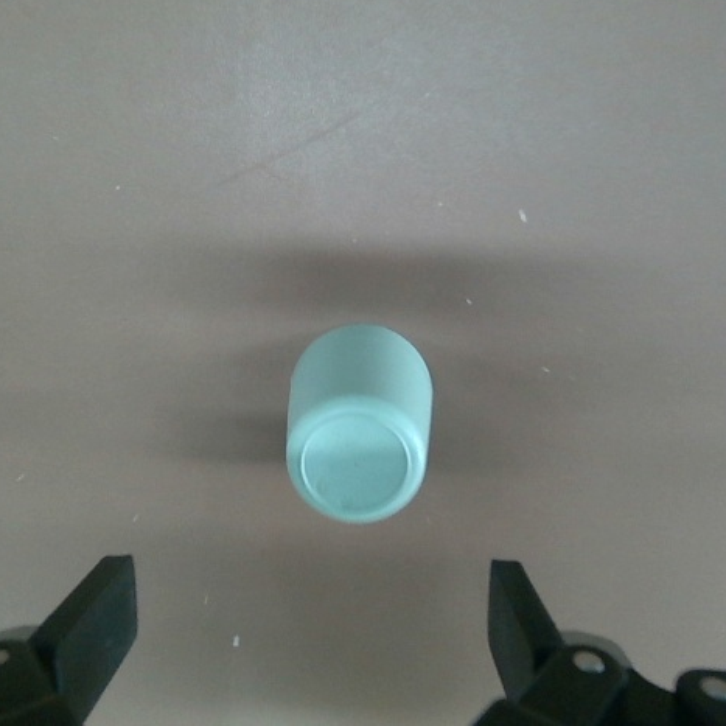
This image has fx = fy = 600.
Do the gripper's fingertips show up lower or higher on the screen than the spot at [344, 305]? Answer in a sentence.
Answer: In the picture, the gripper's fingertips appear lower than the spot at [344, 305].
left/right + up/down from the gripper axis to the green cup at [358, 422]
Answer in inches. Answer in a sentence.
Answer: In the end effector's frame, pointing the fingers straight at the green cup at [358, 422] calls for a shift of 0.5 inches right and 1.0 inches up.
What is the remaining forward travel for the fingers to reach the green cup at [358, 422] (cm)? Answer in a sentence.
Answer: The forward distance from the fingertips along the gripper's axis to the green cup at [358, 422] is 6.9 centimeters.
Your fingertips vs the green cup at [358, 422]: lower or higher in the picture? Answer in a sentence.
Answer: The fingertips are lower in the picture.
